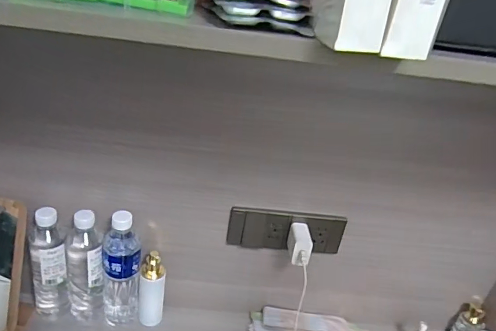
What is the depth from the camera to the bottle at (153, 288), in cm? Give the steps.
Opposite edges: (155, 250), (149, 326)
Physical size parallel to the image plane ≈ 13.5 cm
Size in the image = sqrt((155 - 149)^2 + (326 - 250)^2) = 76 px
Focal length ≈ 420 px
Distance = focal length * physical size / size in the image = 420 * 13.5 / 76 = 74.6 cm
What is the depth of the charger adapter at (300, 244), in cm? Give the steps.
Opposite edges: (303, 222), (297, 266)
Physical size parallel to the image plane ≈ 7.2 cm
Size in the image = sqrt((303 - 297)^2 + (266 - 222)^2) = 44 px
Distance = focal length * physical size / size in the image = 420 * 7.2 / 44 = 68.7 cm
